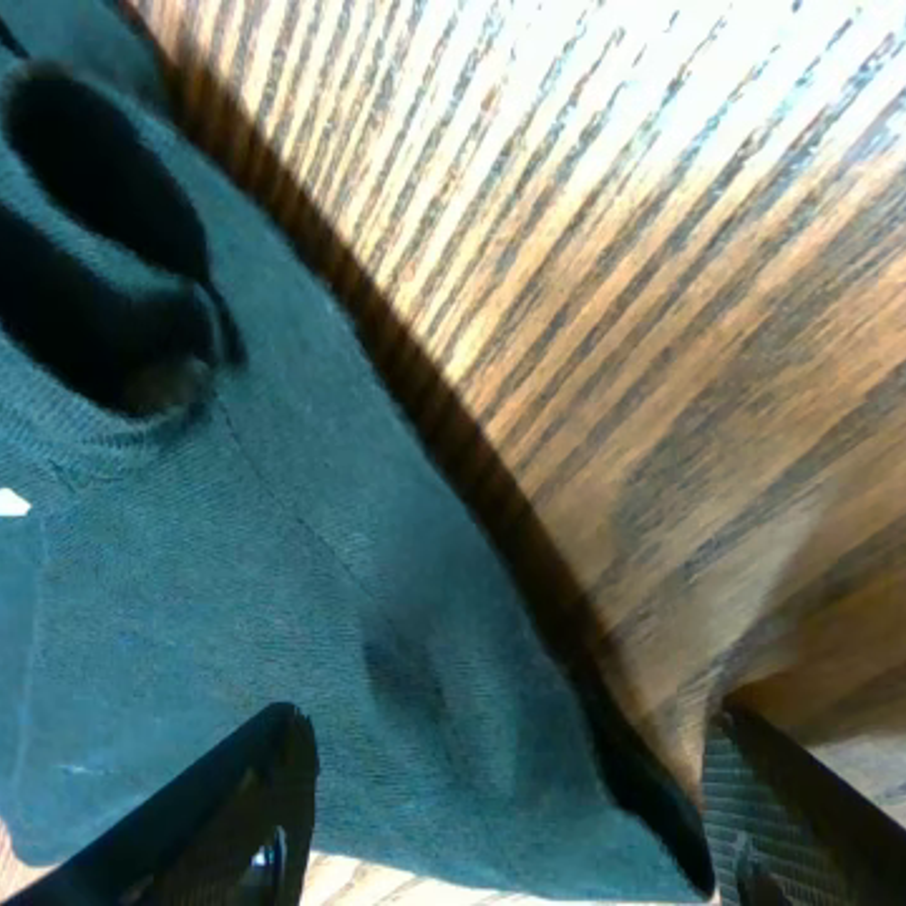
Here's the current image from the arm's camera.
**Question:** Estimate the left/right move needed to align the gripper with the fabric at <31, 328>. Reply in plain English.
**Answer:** Just about 5.1 cm left.

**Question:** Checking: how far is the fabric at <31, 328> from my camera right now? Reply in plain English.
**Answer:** Around 8.8 cm.

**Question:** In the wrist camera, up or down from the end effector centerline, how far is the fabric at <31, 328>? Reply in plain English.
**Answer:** 4.7 cm up relative to the gripper axis.

